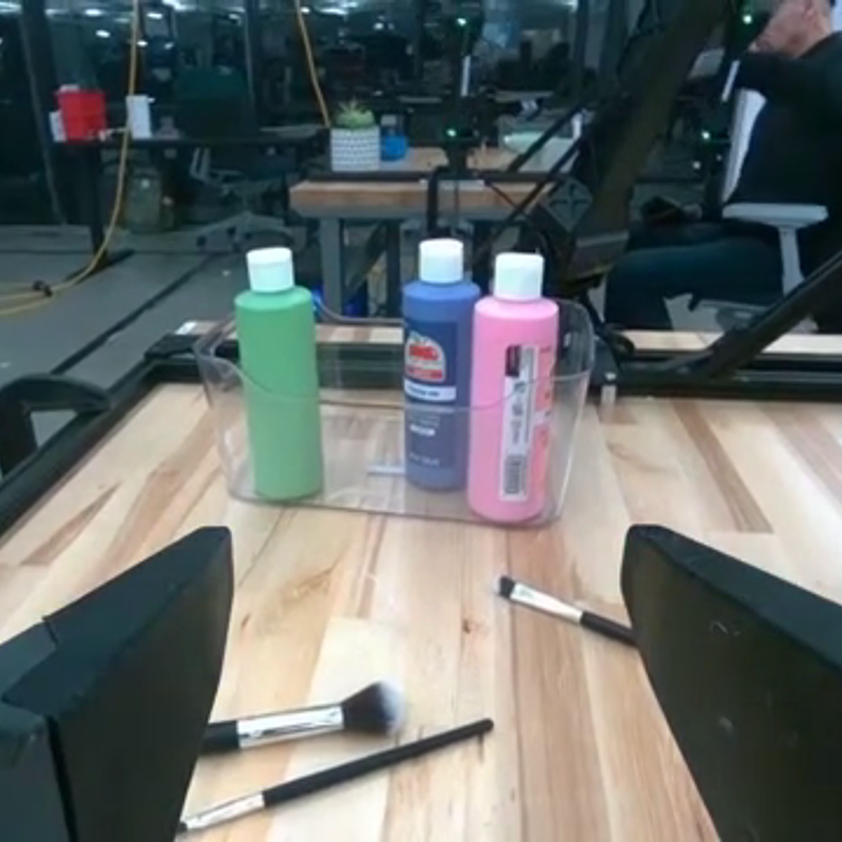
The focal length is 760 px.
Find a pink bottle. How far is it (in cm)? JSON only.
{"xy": [515, 326], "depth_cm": 42.2}
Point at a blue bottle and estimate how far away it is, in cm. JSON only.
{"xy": [443, 295], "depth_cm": 45.1}
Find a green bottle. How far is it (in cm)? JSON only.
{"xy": [277, 305], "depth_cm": 46.2}
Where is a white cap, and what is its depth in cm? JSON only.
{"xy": [520, 267], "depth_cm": 42.9}
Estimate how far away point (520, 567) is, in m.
0.446
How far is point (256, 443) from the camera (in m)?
0.498
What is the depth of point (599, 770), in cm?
31.6
